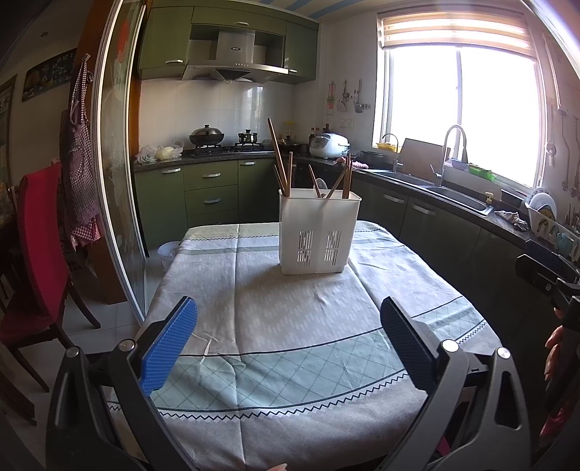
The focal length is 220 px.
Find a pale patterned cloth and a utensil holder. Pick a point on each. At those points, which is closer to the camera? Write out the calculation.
Pale patterned cloth: pixel (289, 370), depth ≈ 24.6 cm
Utensil holder: pixel (317, 228), depth ≈ 39.3 cm
Depths: 24.6 < 39.3
Answer: pale patterned cloth
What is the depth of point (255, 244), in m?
0.54
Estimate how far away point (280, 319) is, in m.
0.33
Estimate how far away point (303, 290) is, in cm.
39.5
